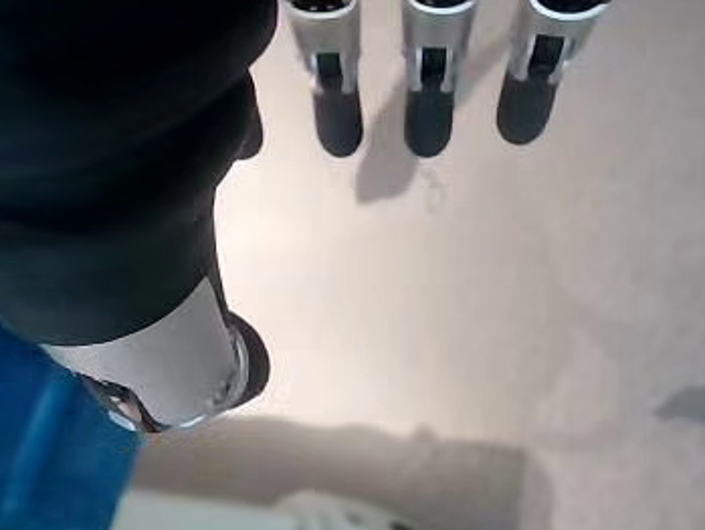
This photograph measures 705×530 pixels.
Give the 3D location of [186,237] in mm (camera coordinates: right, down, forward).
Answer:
(-18, -3, 70)

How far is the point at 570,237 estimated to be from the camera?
21.12 inches

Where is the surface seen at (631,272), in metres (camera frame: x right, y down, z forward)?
(0.214, 0.006, 0.487)

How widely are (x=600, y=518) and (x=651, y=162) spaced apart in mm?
274

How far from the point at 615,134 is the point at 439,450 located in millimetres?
310

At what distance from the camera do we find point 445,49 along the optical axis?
0.151 meters

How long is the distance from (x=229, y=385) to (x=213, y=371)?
0.017 metres

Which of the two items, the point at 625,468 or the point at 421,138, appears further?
the point at 625,468

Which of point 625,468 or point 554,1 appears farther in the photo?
point 625,468

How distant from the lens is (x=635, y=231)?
1.627 ft

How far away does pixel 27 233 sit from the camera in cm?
5.4

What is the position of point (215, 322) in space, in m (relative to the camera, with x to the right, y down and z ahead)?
(-0.020, 0.009, 0.095)

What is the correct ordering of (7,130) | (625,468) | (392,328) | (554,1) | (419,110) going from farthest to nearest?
(392,328)
(625,468)
(419,110)
(554,1)
(7,130)

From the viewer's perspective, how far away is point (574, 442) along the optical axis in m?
0.471

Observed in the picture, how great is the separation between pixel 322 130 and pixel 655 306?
0.379 m

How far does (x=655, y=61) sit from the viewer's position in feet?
1.759

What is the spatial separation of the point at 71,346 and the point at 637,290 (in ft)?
1.550

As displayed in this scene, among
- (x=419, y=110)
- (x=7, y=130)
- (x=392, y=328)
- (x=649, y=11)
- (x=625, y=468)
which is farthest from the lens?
(x=392, y=328)

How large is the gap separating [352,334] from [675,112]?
37.5 centimetres

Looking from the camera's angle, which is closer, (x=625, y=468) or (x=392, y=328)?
(x=625, y=468)

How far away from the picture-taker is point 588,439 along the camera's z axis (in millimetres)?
464

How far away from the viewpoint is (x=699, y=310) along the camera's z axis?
0.440 meters

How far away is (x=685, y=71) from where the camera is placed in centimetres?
51.3
